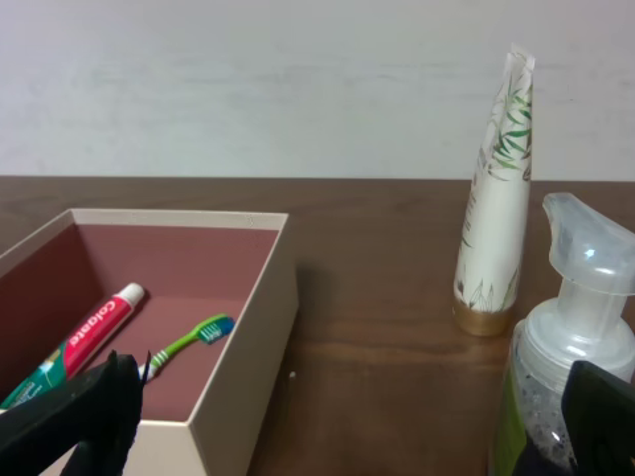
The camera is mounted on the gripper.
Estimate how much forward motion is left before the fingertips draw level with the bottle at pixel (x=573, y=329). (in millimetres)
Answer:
roughly 60 mm
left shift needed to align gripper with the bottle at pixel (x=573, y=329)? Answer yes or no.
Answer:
no
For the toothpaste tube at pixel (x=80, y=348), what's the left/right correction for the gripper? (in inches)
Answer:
left by 8.0 in
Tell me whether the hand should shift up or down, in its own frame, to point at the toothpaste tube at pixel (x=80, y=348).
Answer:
down
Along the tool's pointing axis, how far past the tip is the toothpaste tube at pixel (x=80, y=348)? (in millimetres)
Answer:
roughly 180 mm
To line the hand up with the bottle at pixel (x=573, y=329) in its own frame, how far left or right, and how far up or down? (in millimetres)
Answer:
right by 84 mm, then down by 28 mm
